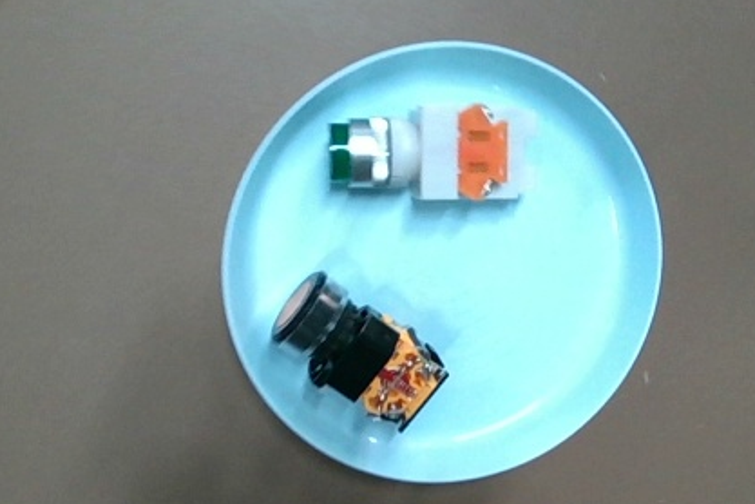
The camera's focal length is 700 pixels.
Which of the two, the light blue plate seen at (529, 290) or the small orange switch seen at (482, 136), is wider in reality?
the light blue plate
In this photo, which way must the small orange switch seen at (482, 136) travel vertically to reach the light blue plate seen at (529, 290): up or down?
down
With the gripper camera fixed, should the light blue plate seen at (529, 290) be shifted right or left to centre it horizontally?
left
